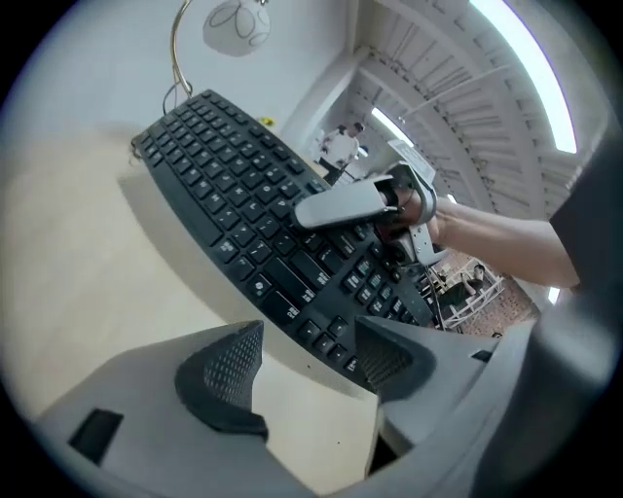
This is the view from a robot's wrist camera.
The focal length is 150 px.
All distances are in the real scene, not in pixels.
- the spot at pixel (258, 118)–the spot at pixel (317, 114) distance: 1.4 m
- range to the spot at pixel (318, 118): 2.2 m
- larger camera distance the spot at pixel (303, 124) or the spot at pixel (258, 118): the spot at pixel (303, 124)
